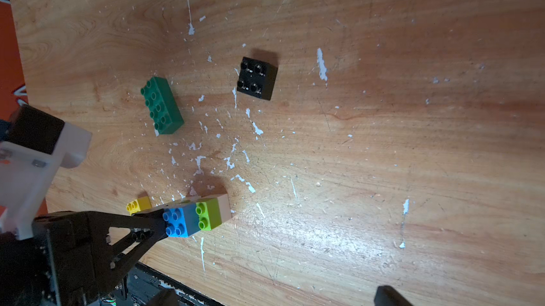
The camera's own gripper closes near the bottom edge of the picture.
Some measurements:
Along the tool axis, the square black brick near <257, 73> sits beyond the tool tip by 164 millimetres.
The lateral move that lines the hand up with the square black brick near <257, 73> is 19 millimetres left.
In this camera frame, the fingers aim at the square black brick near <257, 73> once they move up.
